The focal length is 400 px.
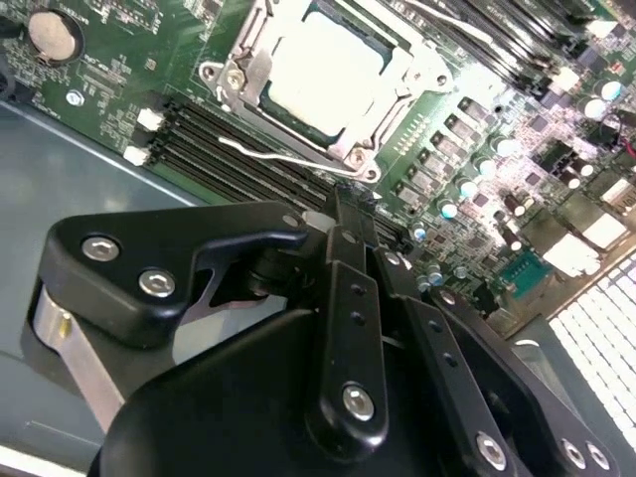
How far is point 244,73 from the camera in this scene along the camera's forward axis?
179 millimetres

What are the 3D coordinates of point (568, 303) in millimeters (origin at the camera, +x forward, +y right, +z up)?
(201, 130, -34)

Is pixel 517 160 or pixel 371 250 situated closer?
pixel 371 250

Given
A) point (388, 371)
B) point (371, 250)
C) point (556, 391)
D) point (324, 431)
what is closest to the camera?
point (324, 431)

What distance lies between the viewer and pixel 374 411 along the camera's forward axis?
63mm

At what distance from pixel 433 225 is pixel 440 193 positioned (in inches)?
0.79

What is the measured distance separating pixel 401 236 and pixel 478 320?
10.6 centimetres

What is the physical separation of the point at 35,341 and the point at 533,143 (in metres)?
0.214

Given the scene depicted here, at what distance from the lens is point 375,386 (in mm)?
67

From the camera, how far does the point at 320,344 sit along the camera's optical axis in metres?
0.074

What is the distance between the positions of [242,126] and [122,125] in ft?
0.204

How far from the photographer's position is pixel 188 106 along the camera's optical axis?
0.189 m

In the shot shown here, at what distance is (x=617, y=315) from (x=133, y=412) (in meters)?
0.203

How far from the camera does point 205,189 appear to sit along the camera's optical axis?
0.707 feet

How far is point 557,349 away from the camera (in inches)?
7.65

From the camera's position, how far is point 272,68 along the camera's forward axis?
0.579 ft

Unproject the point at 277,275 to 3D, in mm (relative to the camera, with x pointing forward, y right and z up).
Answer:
(110, -11, -11)

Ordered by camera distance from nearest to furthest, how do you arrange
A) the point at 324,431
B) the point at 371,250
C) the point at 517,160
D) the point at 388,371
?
1. the point at 324,431
2. the point at 388,371
3. the point at 371,250
4. the point at 517,160

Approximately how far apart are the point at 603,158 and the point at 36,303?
24.0 cm

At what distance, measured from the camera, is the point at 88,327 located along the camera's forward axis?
7.0 centimetres

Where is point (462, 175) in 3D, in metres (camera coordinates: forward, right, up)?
(0.205, 0.076, 0.032)

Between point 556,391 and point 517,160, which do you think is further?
point 517,160

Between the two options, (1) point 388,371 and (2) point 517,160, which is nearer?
(1) point 388,371
